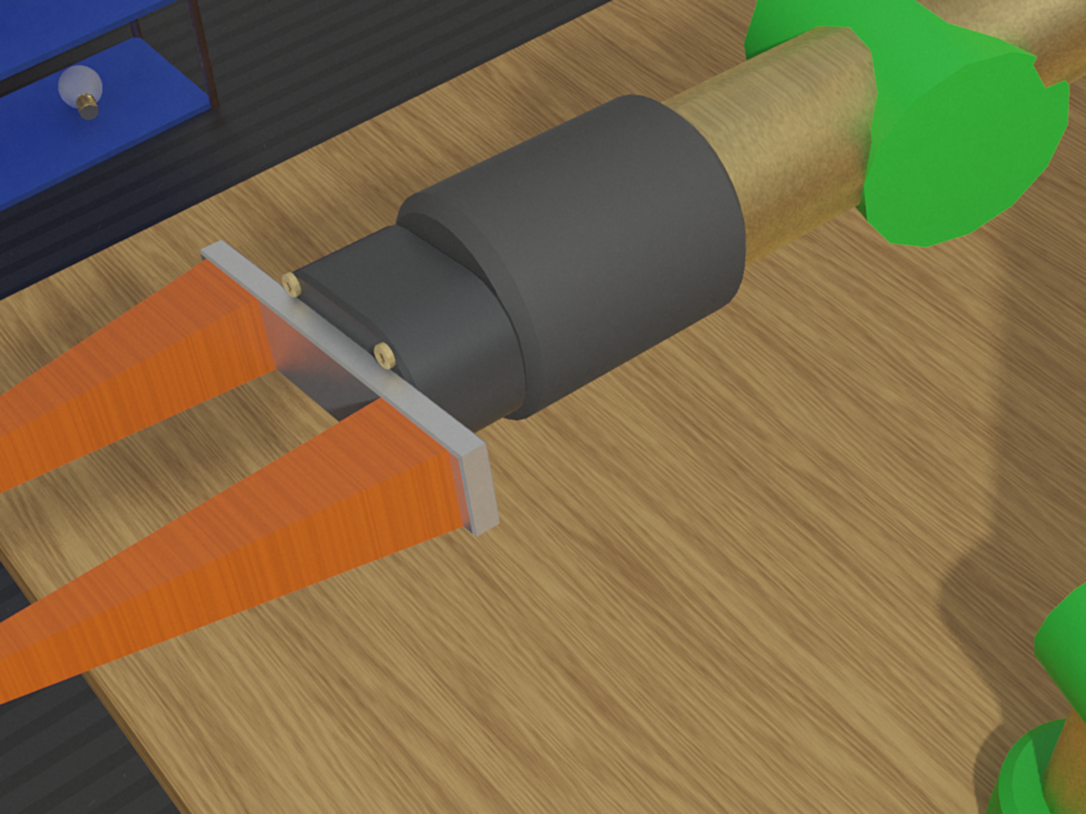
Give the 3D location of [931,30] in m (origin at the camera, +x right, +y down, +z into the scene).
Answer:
(0.084, -0.081, 0.354)

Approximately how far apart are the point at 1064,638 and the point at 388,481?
310 millimetres

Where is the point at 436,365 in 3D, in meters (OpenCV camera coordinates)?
(-0.020, -0.008, 0.301)

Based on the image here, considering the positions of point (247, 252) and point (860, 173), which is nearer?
point (860, 173)

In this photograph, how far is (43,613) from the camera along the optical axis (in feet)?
0.874

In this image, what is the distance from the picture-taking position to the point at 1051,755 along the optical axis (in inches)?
23.09

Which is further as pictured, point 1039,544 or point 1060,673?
point 1039,544

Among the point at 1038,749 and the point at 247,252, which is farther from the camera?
the point at 247,252

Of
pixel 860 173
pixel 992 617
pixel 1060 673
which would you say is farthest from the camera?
pixel 992 617

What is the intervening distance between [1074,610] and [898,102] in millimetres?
228

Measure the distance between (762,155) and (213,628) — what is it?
15.95 inches

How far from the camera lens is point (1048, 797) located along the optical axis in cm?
57.1

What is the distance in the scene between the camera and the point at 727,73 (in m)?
0.358

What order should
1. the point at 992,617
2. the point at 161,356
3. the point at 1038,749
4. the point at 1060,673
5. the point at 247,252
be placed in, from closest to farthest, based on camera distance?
the point at 161,356 < the point at 1060,673 < the point at 1038,749 < the point at 992,617 < the point at 247,252

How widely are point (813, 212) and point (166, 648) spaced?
404 millimetres

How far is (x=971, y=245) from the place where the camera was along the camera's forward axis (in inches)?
32.14

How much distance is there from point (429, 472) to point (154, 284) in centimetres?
56.2

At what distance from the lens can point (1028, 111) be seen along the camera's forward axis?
14.35 inches

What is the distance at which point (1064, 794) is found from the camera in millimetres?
556

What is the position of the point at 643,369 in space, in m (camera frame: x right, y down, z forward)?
(0.047, -0.018, 0.765)

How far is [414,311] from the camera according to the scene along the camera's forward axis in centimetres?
30.4

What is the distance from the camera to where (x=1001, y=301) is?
0.790 m

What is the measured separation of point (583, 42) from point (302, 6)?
1546 millimetres
